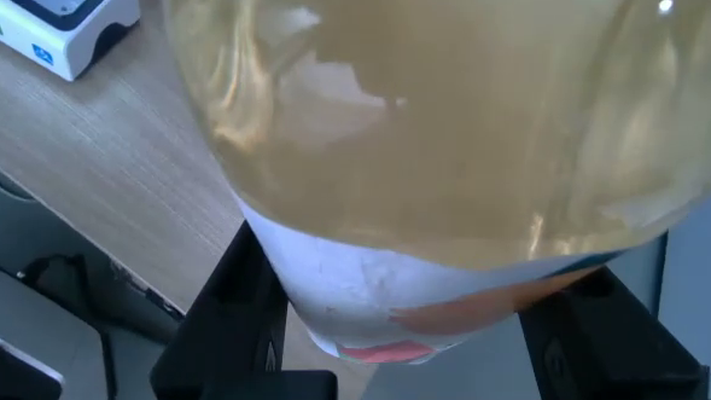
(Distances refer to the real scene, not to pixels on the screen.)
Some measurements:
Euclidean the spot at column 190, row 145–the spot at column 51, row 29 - 14.3 centimetres
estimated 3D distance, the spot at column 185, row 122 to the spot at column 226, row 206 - 9.6 centimetres
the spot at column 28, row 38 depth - 33.3 centimetres
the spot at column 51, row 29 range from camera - 33.4 centimetres
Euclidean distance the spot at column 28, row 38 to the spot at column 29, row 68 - 3.4 centimetres
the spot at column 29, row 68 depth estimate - 35.6 centimetres
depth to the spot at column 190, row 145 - 40.0 centimetres
